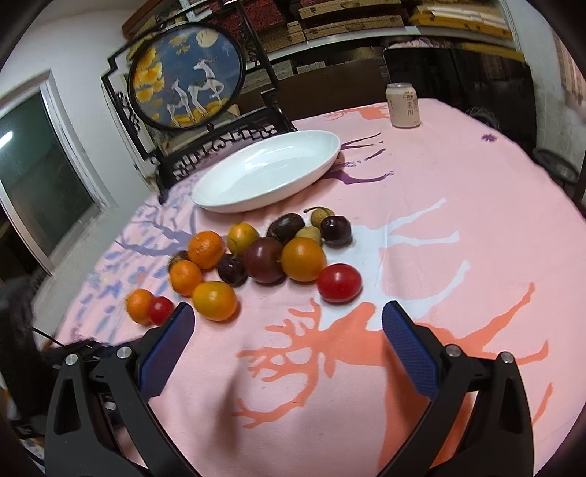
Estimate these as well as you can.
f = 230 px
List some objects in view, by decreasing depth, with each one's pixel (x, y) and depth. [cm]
1. round decorative screen: [188, 75], 40.1 cm
2. white oval plate: [266, 172], 38.5 cm
3. beige drink can: [402, 98], 32.7 cm
4. yellow orange fruit: [205, 249], 23.3 cm
5. yellow orange fruit: [241, 236], 22.0 cm
6. yellow orange fruit: [185, 275], 21.4 cm
7. dark purple fruit: [285, 228], 21.1 cm
8. dark purple fruit: [231, 269], 20.2 cm
9. yellow orange fruit: [137, 303], 19.8 cm
10. dark purple fruit: [335, 230], 19.5 cm
11. red cherry tomato: [160, 308], 19.3 cm
12. dark purple fruit: [261, 259], 18.7 cm
13. yellow orange fruit: [303, 259], 17.5 cm
14. yellow orange fruit: [214, 301], 17.3 cm
15. red cherry tomato: [338, 283], 15.4 cm

